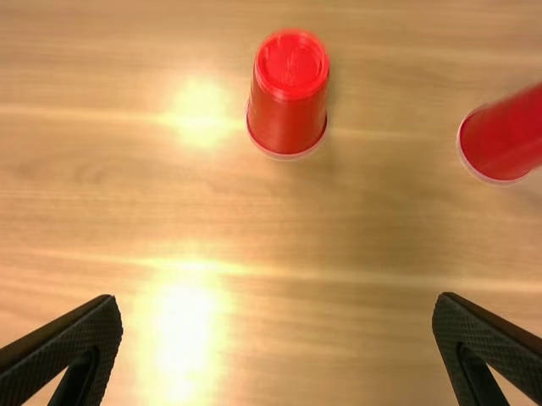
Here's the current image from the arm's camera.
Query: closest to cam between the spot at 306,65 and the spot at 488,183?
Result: spot at 306,65
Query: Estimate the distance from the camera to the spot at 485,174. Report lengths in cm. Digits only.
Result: 37.1
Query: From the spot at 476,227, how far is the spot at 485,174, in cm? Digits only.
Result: 6.2
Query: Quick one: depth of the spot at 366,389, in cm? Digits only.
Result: 33.8
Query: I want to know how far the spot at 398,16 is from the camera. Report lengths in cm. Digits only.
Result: 40.5
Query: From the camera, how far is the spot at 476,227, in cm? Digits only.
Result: 36.6
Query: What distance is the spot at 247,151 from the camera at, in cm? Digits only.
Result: 37.5
